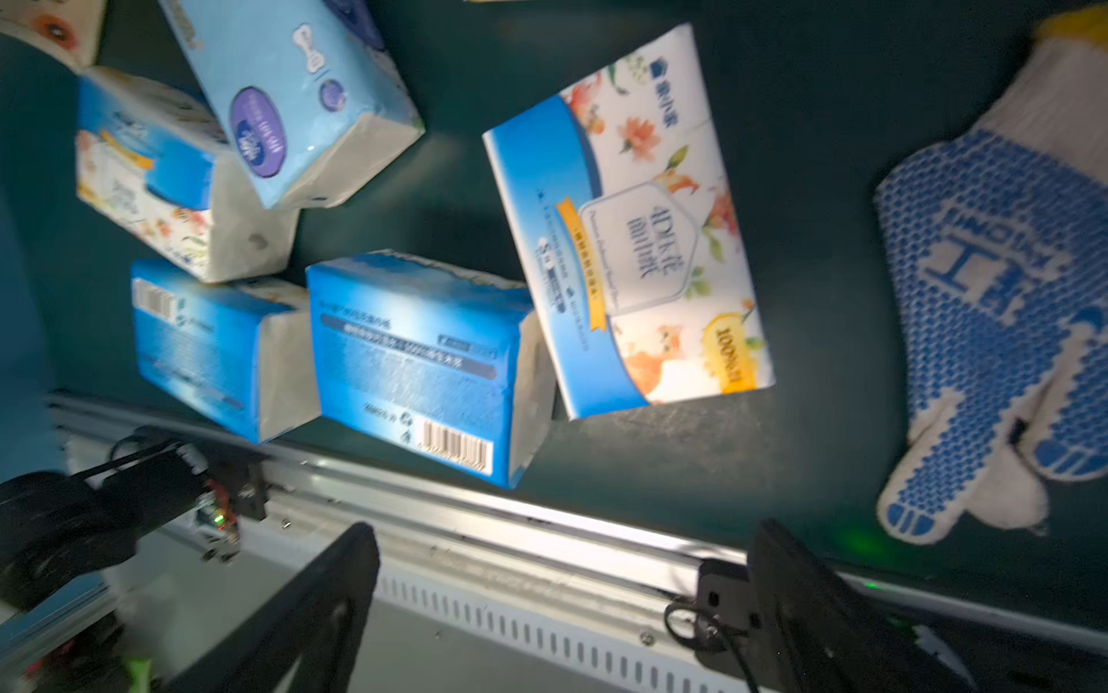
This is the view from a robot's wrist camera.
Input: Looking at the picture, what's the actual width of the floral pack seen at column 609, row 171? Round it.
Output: roughly 3 in
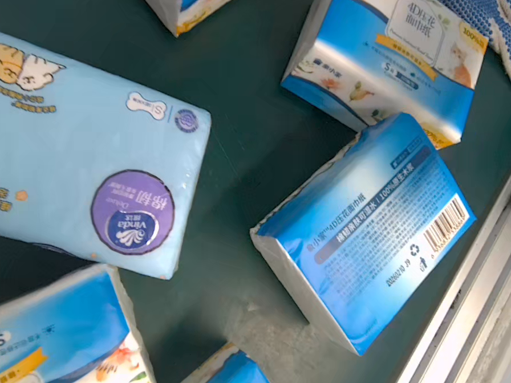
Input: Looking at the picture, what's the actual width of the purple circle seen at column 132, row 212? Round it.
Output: roughly 2 in
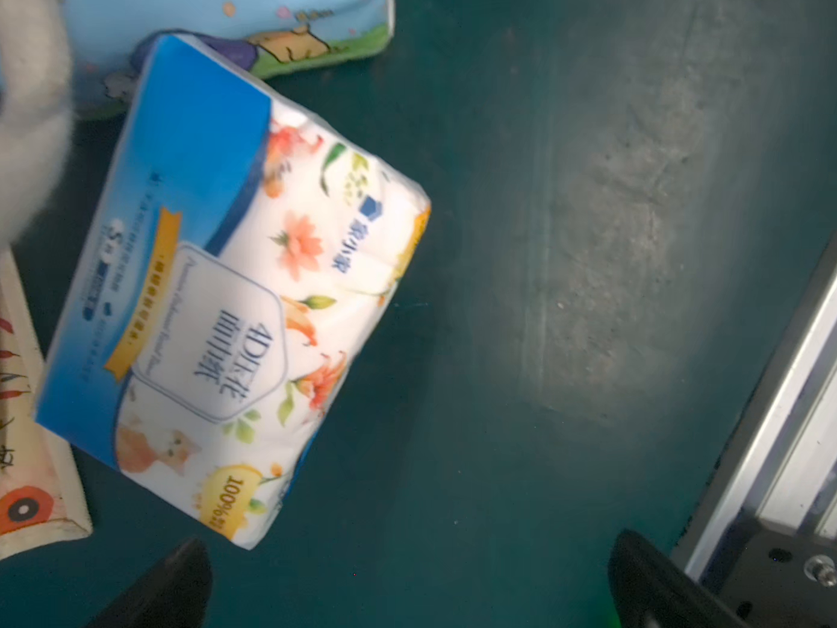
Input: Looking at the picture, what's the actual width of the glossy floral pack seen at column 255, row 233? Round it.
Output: roughly 3 in
